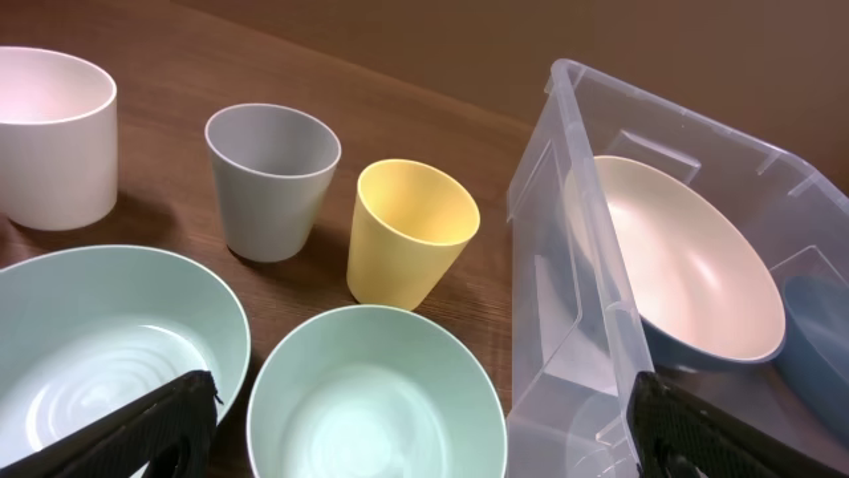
After mirroring the image top-to-bottom, on which side of the gripper, left or right, would the grey cup at (275, 150) sit?
Answer: Left
Scanning the photo from the right edge inward, does the yellow cup at (417, 217) show up earlier than the grey cup at (275, 150)?
Answer: Yes
